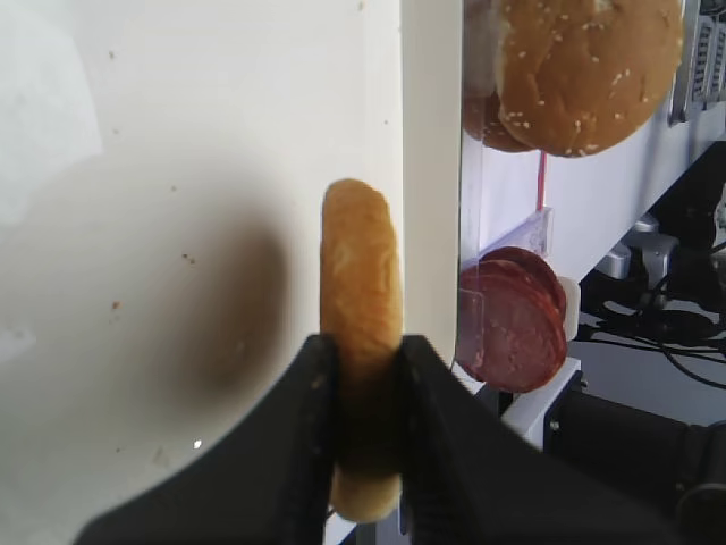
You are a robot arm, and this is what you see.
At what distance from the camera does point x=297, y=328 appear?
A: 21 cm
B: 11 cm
A
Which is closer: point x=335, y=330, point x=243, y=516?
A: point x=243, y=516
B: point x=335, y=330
A
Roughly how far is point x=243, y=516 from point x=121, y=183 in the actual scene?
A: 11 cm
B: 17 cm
A
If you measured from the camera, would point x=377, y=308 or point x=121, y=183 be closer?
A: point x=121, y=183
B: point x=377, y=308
B
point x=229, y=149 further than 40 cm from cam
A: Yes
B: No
B
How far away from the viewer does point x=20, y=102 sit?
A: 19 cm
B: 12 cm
B
